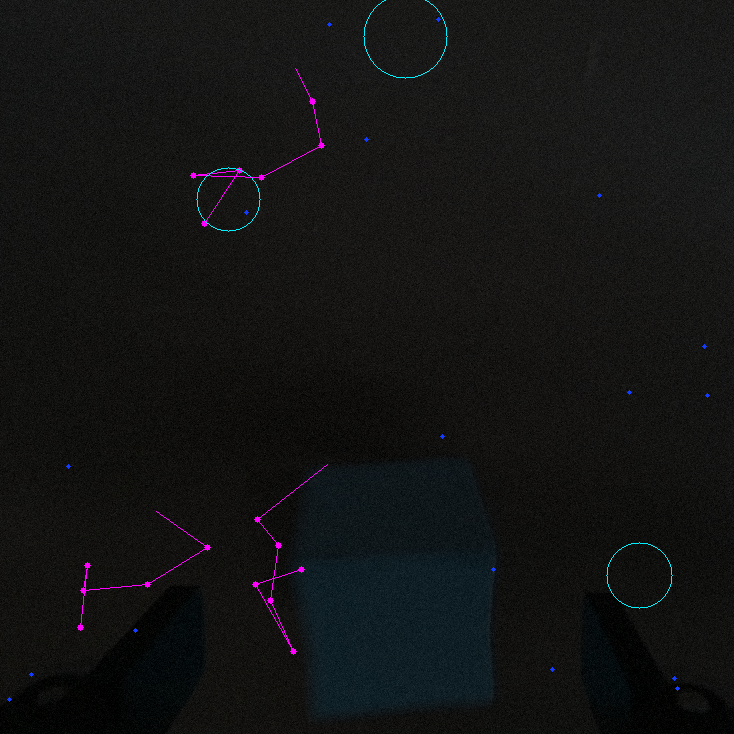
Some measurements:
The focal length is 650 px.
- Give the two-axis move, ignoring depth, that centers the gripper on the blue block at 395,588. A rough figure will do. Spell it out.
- right: one millimetre; up: fifteen millimetres
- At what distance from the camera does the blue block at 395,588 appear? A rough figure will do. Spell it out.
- one hundred fifty-four millimetres
